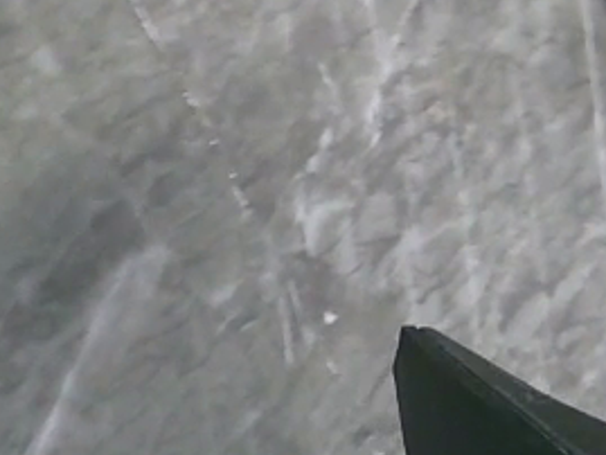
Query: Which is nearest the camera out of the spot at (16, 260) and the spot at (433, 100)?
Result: It looks like the spot at (16, 260) is nearer.
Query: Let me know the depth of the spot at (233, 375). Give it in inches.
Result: It's about 12.2 in away.
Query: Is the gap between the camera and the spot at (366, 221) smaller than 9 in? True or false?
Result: false
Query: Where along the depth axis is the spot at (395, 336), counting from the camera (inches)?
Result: I'd estimate 13.4 in.
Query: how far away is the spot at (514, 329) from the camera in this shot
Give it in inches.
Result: It's about 14.4 in away.
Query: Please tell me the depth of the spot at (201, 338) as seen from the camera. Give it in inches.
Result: It's 12.0 in away.
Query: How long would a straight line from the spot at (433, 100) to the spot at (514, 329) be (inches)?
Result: About 3.8 in, straight-line.
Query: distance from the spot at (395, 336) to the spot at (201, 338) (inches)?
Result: Roughly 3.1 in in a straight line.
